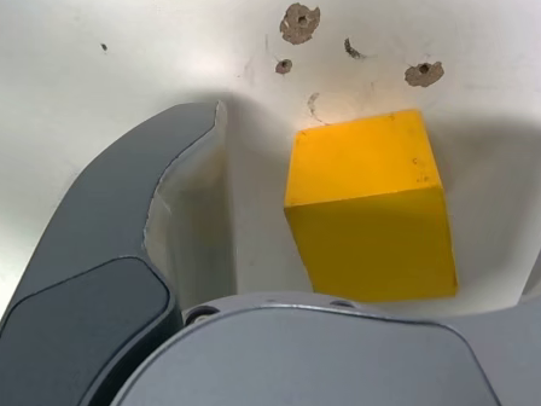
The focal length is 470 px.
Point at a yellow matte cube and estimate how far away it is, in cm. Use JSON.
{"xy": [364, 195], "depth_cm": 11.9}
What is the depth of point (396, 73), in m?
0.142
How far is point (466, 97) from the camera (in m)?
0.141
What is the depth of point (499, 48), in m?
0.132
